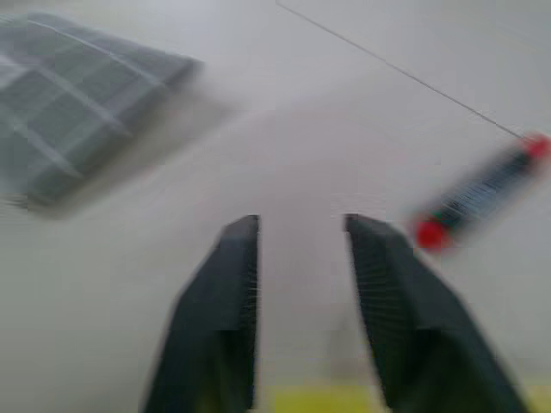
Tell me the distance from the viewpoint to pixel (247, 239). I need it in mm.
80 mm
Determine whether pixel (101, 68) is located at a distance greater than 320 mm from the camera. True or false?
false
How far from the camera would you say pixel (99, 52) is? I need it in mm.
241 mm
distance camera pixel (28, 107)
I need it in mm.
211 mm
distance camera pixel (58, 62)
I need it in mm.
239 mm
